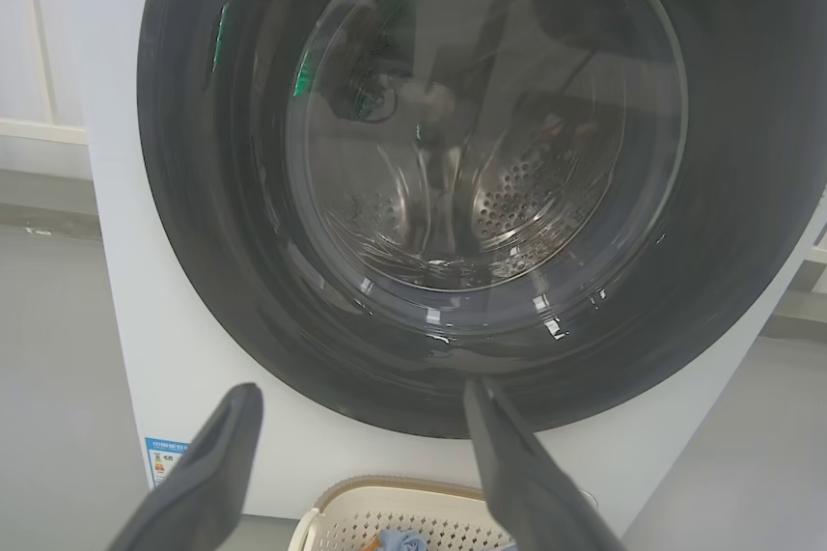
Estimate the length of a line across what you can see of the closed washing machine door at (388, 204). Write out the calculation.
True span ≈ 48.8 cm
Endpoints: (155, 204), (815, 204)
Span in the image = 815 − 155 = 660 px
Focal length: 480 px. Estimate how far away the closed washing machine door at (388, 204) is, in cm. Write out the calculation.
Distance from the camera = focal length × true span / span in the image = 480 × 48.8 / 660 = 35.5 cm
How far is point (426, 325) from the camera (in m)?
0.464
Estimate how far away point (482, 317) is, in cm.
46.5
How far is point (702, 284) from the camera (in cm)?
37.8
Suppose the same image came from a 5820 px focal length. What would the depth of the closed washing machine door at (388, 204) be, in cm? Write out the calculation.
Distance from the camera = focal length × true span / span in the image = 5820 × 48.8 / 660 = 430.3 cm
